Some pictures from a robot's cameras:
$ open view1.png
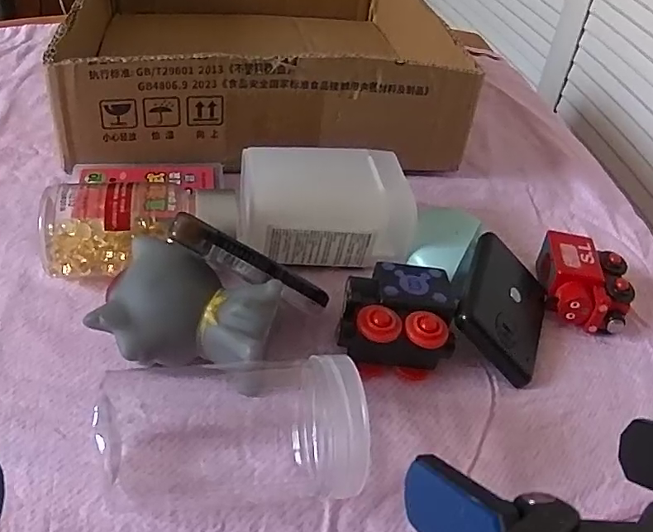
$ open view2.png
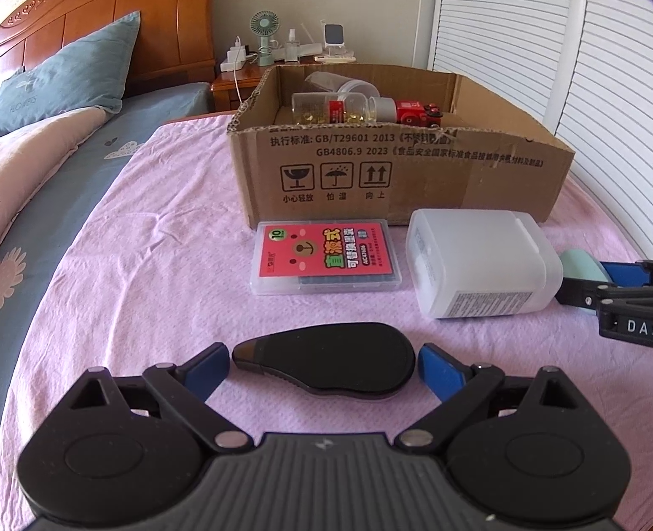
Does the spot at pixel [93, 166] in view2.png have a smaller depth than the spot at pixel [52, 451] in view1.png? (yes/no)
no
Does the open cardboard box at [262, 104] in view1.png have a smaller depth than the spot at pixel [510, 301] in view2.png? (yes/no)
no
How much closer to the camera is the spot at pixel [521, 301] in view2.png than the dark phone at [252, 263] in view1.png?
9.1 cm
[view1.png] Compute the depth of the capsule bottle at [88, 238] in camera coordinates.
26.3 cm
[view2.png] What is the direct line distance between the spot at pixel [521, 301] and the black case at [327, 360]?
11.2 cm
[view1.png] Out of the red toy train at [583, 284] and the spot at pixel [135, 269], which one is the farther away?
the red toy train at [583, 284]
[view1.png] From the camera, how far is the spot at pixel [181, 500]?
21.2 cm
